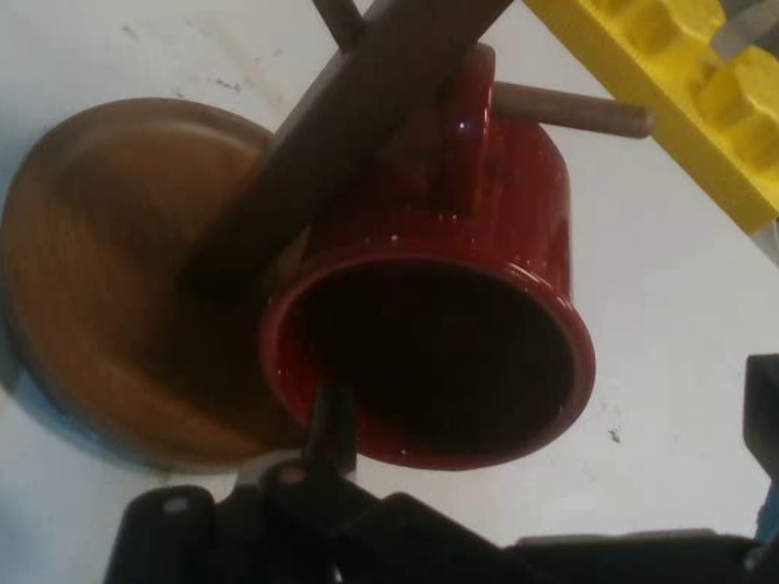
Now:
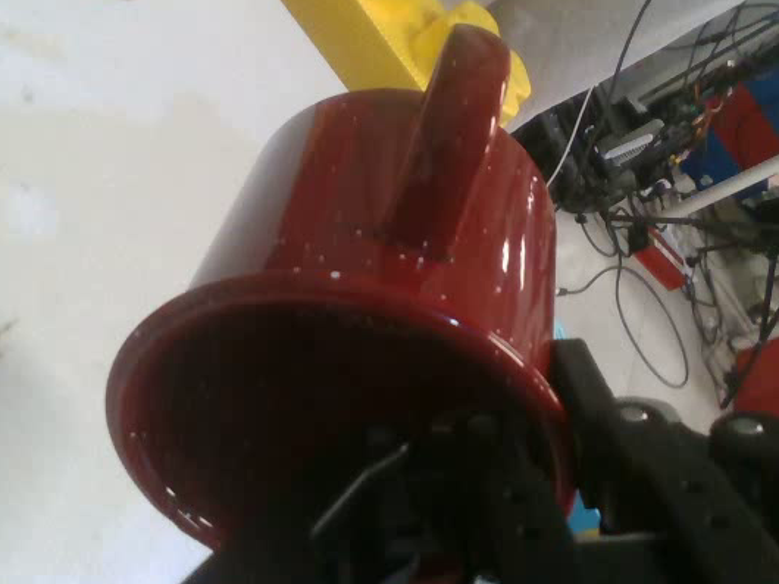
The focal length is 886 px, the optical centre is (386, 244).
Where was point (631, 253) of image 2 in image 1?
out of view
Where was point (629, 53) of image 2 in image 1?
out of view
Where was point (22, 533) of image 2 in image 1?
out of view
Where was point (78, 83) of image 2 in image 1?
hidden
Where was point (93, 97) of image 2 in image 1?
hidden
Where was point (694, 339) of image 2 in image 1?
out of view
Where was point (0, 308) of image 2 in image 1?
hidden
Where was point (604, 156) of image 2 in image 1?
out of view
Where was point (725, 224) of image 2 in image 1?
out of view
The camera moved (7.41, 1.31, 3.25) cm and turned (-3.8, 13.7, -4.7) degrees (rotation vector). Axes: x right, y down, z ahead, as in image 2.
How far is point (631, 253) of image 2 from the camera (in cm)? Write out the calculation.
Same point in image 1: out of view, so can't triangulate
Depth ≈ 218.3 cm
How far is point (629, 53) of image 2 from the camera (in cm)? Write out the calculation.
Same point in image 1: out of view, so can't triangulate
Depth ≈ 96.8 cm
